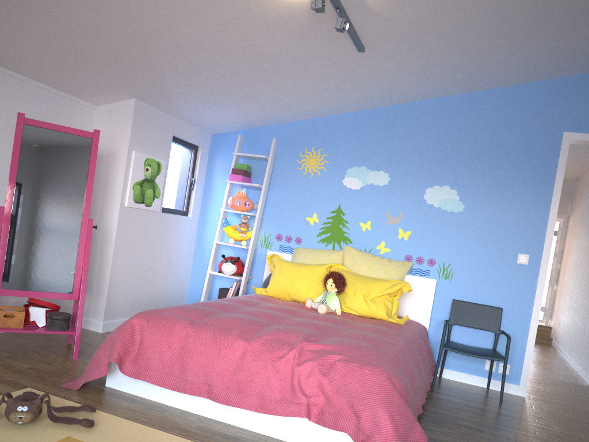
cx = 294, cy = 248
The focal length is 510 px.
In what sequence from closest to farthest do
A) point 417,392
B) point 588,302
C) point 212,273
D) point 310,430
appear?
1. point 310,430
2. point 417,392
3. point 212,273
4. point 588,302

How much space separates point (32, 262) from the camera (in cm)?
322

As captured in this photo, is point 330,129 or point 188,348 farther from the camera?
point 330,129

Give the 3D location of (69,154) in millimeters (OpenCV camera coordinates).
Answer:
(-1469, -616, 3322)

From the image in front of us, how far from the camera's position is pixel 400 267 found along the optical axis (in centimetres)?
420

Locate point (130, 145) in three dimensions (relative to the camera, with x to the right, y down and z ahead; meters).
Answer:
(-1.28, -0.81, 3.97)

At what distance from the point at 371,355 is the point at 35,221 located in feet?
7.36

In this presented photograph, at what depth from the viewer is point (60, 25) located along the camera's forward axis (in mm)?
2763

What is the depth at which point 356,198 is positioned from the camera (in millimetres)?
4572

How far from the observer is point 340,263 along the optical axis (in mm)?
4098

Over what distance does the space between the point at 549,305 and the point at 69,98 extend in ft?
30.4

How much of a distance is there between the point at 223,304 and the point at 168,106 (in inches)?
71.6

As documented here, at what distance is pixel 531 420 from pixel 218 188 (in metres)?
3.34

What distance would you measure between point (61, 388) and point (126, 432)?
25.6 inches

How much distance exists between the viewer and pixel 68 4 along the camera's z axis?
2564 mm

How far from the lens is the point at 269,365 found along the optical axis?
2498mm

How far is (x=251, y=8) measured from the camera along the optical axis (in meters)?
2.70

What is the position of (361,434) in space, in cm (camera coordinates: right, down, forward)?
(29, 80, 220)

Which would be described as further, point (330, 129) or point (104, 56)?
point (330, 129)

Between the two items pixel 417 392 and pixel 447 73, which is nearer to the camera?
pixel 417 392

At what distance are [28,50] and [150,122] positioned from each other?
3.97 feet

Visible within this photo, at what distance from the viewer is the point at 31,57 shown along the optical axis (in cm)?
312

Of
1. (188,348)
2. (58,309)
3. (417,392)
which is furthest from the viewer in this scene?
(58,309)
